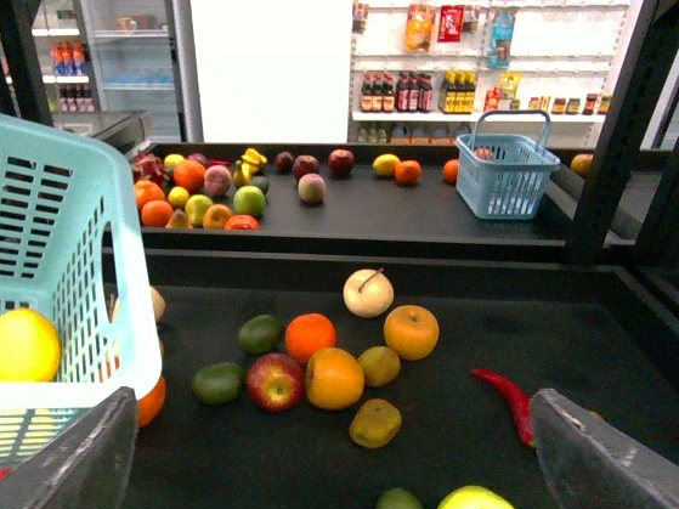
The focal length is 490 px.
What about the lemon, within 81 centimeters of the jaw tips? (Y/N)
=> Y
